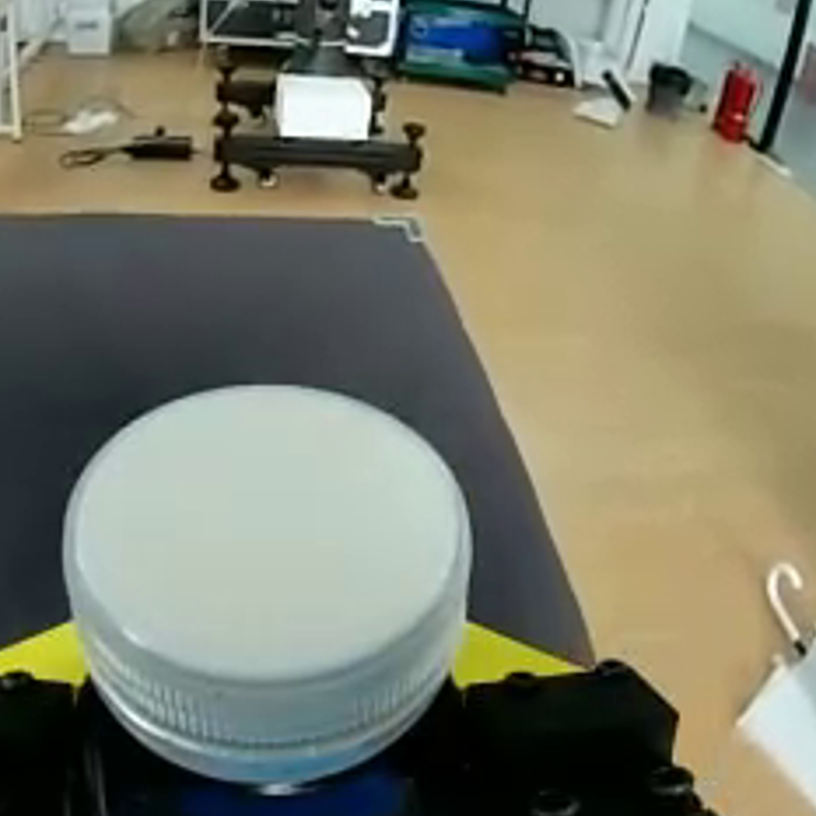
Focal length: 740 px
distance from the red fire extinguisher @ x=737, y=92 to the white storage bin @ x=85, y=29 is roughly 3561 mm
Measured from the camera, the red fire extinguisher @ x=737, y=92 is 3440 mm away.
